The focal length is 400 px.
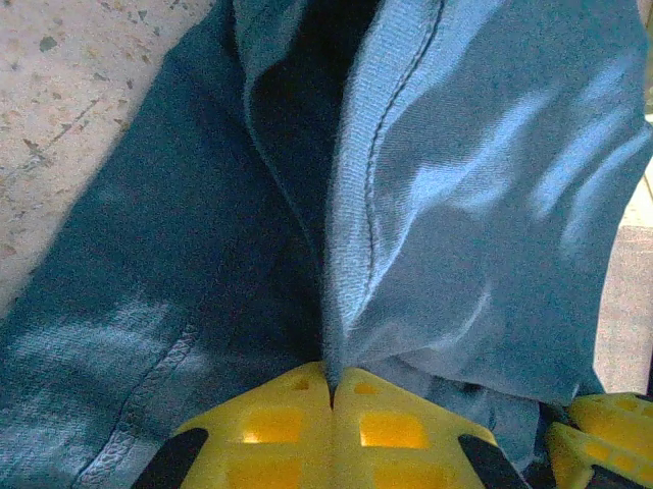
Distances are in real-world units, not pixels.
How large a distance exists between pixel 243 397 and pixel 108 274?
0.058 m

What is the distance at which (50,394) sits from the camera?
3.89 inches

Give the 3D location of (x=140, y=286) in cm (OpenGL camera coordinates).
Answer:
(-5.3, -1.2, -11.3)

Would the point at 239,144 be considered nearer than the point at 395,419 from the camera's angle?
No

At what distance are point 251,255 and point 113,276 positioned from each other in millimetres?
43

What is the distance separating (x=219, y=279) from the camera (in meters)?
0.129

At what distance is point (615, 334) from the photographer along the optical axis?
18.33 inches

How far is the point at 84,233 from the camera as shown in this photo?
106 millimetres

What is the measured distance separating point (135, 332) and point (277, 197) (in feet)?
0.206

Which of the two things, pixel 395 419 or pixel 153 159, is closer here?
pixel 395 419

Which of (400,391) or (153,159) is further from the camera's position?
(153,159)

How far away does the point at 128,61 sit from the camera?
4.45 inches

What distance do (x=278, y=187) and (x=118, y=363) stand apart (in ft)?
0.242

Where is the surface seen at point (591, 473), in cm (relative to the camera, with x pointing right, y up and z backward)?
(13.1, -11.4, -19.5)

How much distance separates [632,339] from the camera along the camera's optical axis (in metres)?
0.517

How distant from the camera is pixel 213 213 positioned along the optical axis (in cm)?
12.6

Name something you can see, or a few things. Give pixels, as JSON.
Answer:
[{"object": "t-shirt", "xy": [458, 183]}]

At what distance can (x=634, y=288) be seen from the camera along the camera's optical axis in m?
0.503
